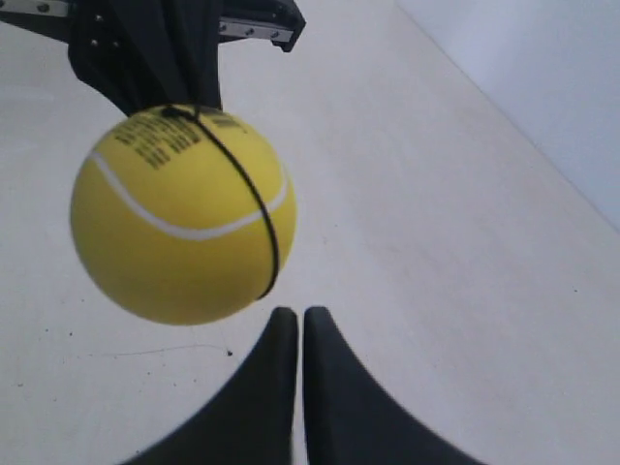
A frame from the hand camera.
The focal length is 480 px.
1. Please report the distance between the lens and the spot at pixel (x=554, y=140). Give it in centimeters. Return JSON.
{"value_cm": 65.5}
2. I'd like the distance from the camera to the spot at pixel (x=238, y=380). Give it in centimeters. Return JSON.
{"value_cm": 8.2}
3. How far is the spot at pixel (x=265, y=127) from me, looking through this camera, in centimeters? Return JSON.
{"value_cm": 52.9}
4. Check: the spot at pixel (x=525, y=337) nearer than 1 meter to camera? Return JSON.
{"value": true}
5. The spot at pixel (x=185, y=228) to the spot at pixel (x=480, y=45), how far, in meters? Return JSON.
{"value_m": 0.780}
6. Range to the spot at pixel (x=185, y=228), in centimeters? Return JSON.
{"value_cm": 11.3}
